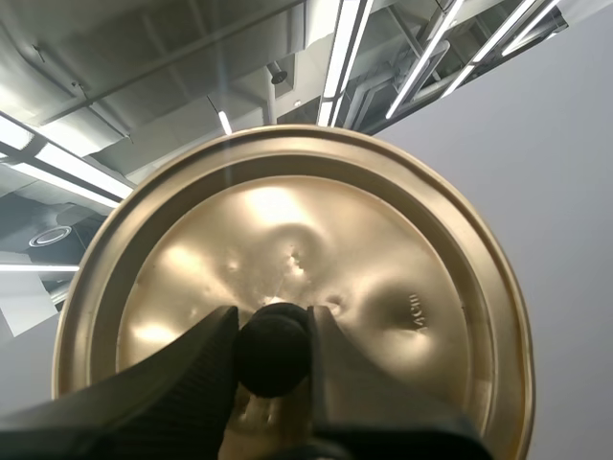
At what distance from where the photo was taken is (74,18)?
4.978ft

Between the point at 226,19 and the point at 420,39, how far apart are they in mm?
1728

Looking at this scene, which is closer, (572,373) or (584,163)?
(572,373)

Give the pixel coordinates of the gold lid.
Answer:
(384,259)

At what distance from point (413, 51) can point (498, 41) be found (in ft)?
2.85

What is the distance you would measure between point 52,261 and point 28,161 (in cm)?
172.5

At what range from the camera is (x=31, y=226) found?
2.38m

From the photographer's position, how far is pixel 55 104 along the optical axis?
184.8 centimetres

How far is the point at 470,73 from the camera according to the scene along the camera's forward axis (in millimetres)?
3660

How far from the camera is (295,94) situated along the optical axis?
120.12 inches

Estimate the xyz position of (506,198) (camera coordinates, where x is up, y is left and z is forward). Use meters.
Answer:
(0.043, -0.322, 0.614)

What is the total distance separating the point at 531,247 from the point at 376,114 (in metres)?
3.49

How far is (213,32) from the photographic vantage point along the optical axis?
188.1 cm

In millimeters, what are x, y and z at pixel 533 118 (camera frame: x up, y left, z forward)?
(190, -396, 662)

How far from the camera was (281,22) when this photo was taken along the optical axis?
202.4 centimetres

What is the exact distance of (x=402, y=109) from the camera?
3.73m

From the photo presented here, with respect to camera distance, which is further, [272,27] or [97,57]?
[272,27]

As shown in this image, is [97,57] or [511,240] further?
[97,57]
